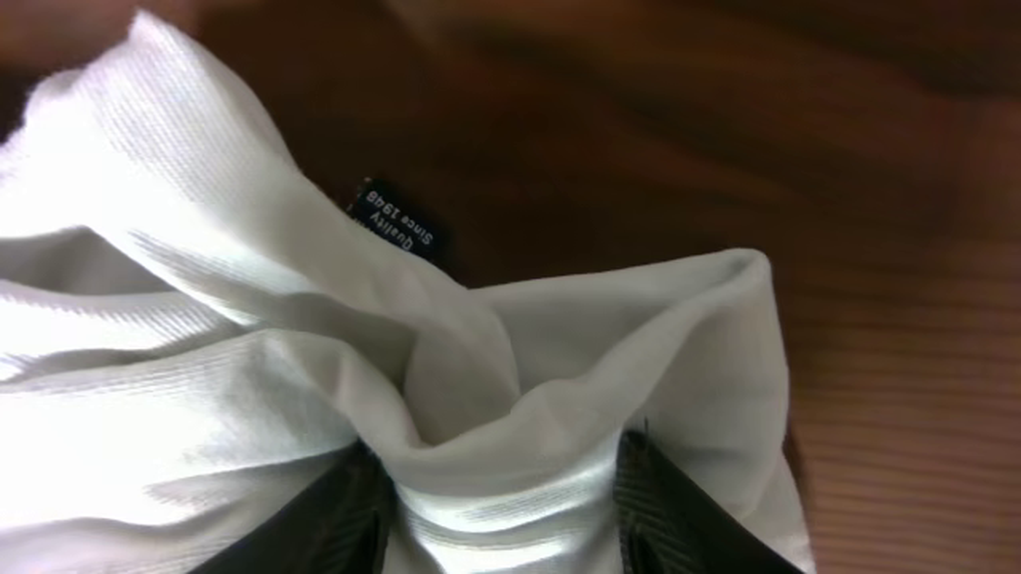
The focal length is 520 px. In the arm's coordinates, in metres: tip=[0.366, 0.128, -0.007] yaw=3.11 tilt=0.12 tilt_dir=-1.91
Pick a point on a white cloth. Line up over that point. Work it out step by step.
White cloth: at (232, 337)
Spot straight below the gripper: (504, 474)
Offset right in the picture ≈ -0.048 m
Offset up in the picture ≈ 0.026 m
Picture right, in the arm's axes = (cos(yaw), sin(yaw)) = (cos(3.11), sin(3.11)) = (-1.000, 0.032)
Picture up, in the arm's axes = (-sin(yaw), cos(yaw)) = (-0.032, -1.000)
Move = offset right · picture right + offset up · picture up = -0.048 · (-1.000, 0.032) + 0.026 · (-0.032, -1.000) = (0.047, -0.028) m
Target = tip + move = (0.366, 0.128) + (0.047, -0.028) = (0.413, 0.100) m
Distance to move = √(0.047² + (-0.028)²) = 0.055 m
Already lined up (within 0.02 m)? 0.055 ≥ 0.02, so no
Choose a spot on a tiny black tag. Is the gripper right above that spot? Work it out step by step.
Tiny black tag: at (385, 214)
Spot straight below the gripper: (504, 474)
Offset right in the picture ≈ -0.019 m
Offset up in the picture ≈ 0.046 m
Picture right, in the arm's axes = (cos(yaw), sin(yaw)) = (cos(3.11), sin(3.11)) = (-1.000, 0.032)
Picture up, in the arm's axes = (-sin(yaw), cos(yaw)) = (-0.032, -1.000)
Move = offset right · picture right + offset up · picture up = -0.019 · (-1.000, 0.032) + 0.046 · (-0.032, -1.000) = (0.018, -0.047) m
Target = tip + move = (0.366, 0.128) + (0.018, -0.047) = (0.384, 0.081) m
Distance to move = √(0.018² + (-0.047)²) = 0.050 m
Lined up (within 0.02 m)? 0.050 ≥ 0.02, so no
